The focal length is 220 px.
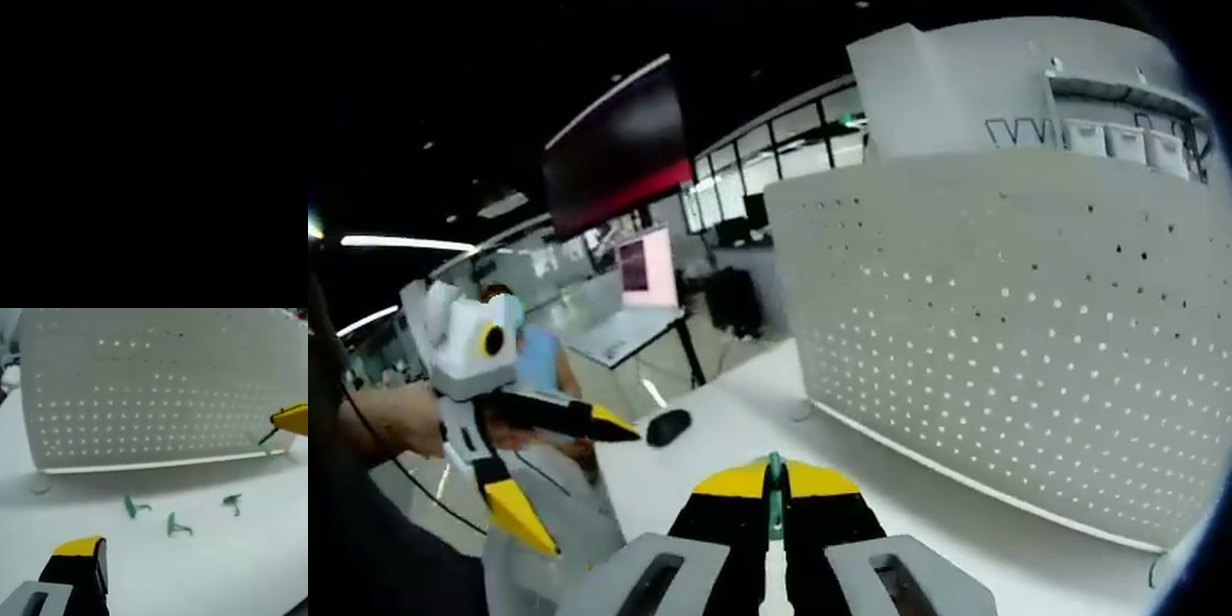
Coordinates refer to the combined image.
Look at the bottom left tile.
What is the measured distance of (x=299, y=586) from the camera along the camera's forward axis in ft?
0.87

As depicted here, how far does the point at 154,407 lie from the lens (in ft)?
1.28

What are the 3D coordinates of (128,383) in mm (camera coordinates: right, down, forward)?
(-48, -129, 349)

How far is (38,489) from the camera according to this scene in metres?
0.39

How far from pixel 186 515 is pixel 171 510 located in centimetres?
2.9

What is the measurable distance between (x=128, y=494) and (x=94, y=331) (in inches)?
11.38

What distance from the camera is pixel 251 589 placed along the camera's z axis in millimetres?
274

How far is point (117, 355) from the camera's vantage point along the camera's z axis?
1.027 feet

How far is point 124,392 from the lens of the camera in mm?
359

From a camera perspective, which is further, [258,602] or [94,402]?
[94,402]

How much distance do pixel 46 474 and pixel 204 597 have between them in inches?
14.41

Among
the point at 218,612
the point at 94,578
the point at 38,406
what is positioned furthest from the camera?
the point at 38,406

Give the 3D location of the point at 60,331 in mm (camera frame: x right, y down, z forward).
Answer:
(-157, -182, 265)

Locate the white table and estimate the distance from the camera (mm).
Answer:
(228,575), 297 mm

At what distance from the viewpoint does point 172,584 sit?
0.935 ft

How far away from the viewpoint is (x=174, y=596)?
0.889 feet

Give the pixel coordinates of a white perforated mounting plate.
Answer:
[156,370]

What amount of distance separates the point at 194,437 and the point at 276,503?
0.786 ft

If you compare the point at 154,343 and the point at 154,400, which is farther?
the point at 154,400
